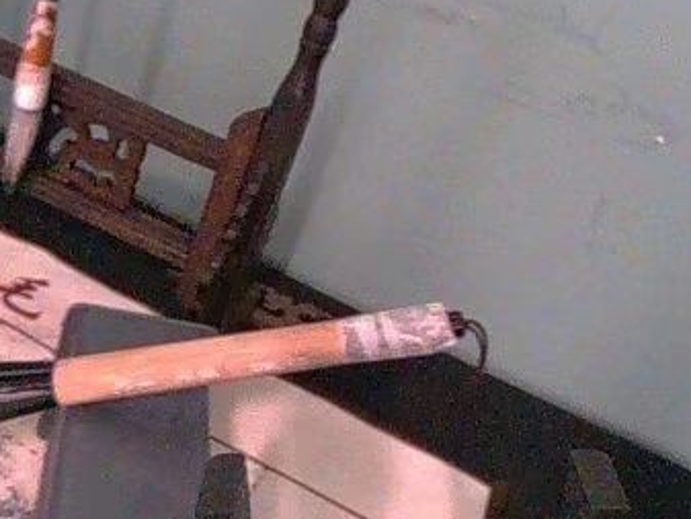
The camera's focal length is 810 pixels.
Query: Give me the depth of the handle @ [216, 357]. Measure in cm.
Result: About 22.9 centimetres.
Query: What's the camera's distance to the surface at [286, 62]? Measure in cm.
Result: About 42.1 centimetres.
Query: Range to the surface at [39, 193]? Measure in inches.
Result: About 13.4 inches.
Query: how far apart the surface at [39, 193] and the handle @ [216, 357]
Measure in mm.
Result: About 155 millimetres.
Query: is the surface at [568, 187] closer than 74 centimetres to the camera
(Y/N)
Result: Y.
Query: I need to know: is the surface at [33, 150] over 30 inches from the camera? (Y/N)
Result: N.
